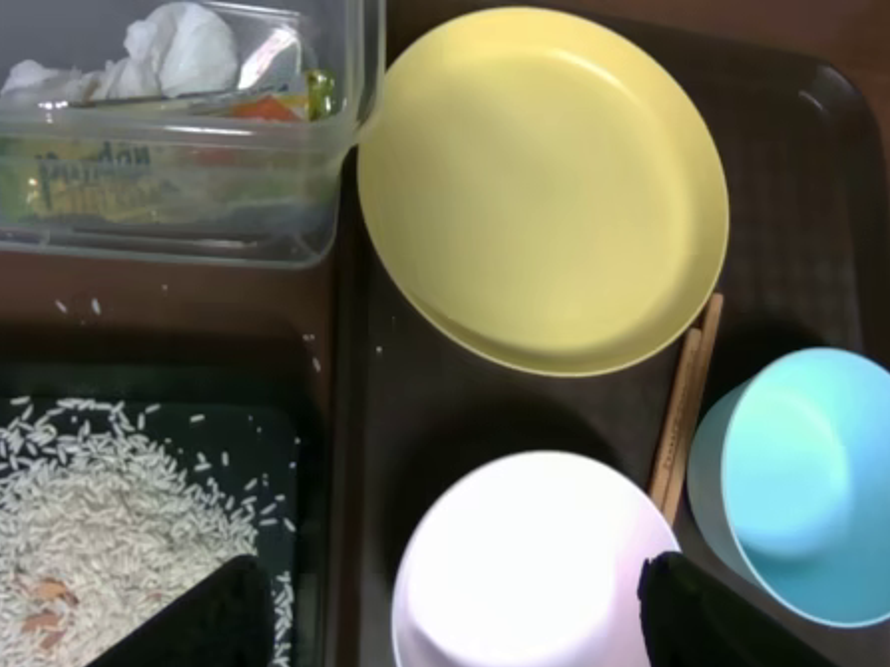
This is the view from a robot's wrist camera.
(1) Which of the two, the brown tray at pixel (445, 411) or the blue bowl at pixel (817, 468), is closer to the fingers of the gripper?
Solution: brown tray
(2) Give the end-effector-frame move to the white bowl at pixel (516, 626), all three parts. In cm, please. Just the number. Count right and up and forward as positive.
Solution: 2.8, -15.7, 13.2
(3) How far ahead, along the approach direction, is the plate at pixel (542, 186) from the gripper fingers in cm? Just the number.
Solution: 25.8
(4) State the lateral offset of the plate at pixel (542, 186) with respect to the gripper tips. In cm, please. Just the number. Count right as positive.
Solution: 4.5
